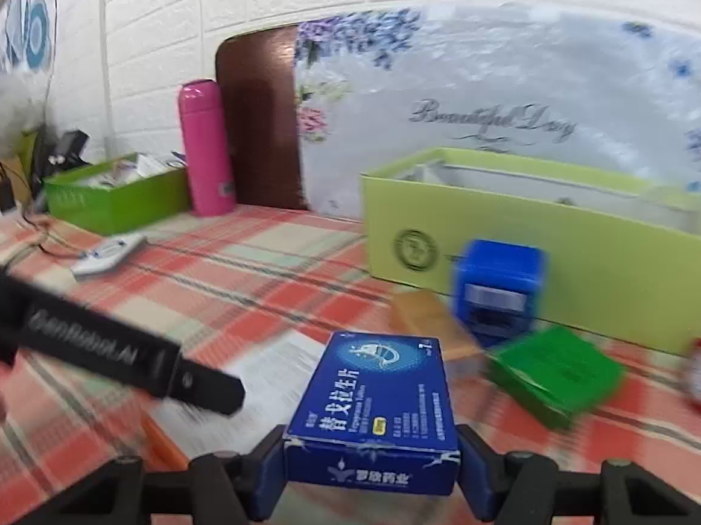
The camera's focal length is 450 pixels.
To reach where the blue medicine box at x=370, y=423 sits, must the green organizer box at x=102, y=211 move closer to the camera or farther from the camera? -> closer
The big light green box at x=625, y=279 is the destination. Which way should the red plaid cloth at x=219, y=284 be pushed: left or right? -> right
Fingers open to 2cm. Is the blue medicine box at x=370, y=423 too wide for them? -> yes
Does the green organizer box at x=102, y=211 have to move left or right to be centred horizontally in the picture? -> right
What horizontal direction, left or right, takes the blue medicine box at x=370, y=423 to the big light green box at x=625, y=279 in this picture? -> right
